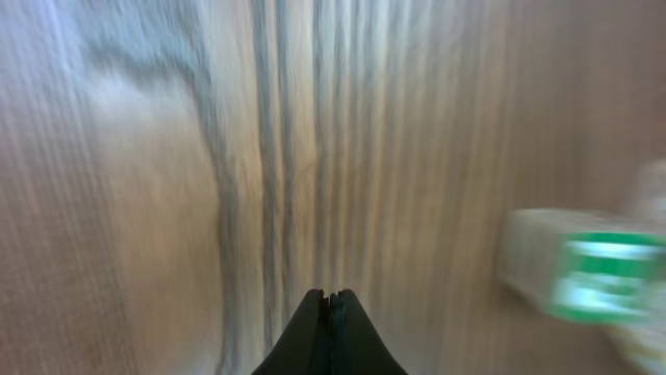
**Question:** Which one's further back, the point at column 372, row 125 or the point at column 286, row 353?
**Answer:** the point at column 372, row 125

**Question:** From where this photo was taken, how far away is the point at column 514, row 241?
**Answer:** about 13.4 cm

**Question:** For this image, determine the depth of the point at column 184, row 43.
**Answer:** about 11.6 cm

**Question:** closer to camera: the point at column 35, row 234 or the point at column 572, row 285?
**Answer:** the point at column 572, row 285

**Question:** Give the 3D distance separating the point at column 372, row 125 and the point at column 514, row 241.
**Answer:** about 7.3 cm

